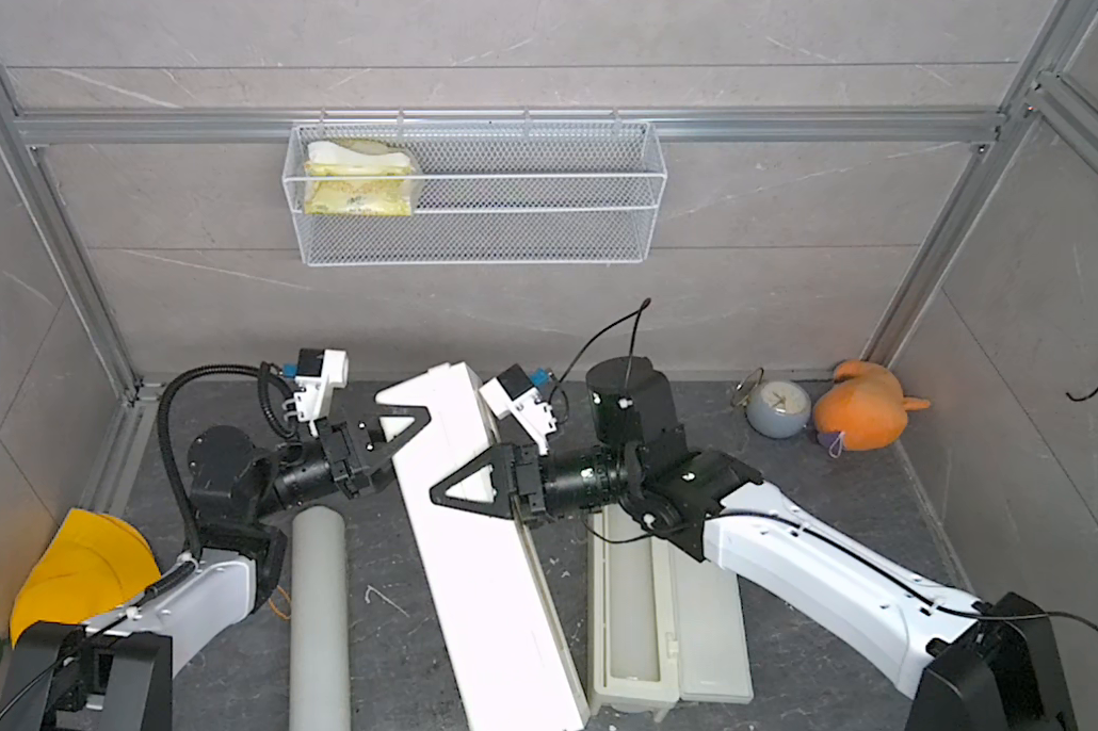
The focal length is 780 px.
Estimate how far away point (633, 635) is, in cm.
87.5
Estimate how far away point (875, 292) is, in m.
1.15
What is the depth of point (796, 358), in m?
1.23
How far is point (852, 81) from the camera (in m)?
0.91
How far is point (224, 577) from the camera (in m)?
0.63
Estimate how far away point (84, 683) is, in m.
0.51
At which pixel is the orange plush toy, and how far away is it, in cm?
(867, 405), 109.0 cm
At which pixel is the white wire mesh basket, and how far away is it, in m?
(399, 194), 0.878 m
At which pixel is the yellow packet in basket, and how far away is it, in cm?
(374, 179), 88.3 cm
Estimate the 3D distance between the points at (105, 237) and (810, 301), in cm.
101.9
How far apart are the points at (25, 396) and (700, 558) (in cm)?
85.6
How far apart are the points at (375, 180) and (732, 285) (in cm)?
55.7
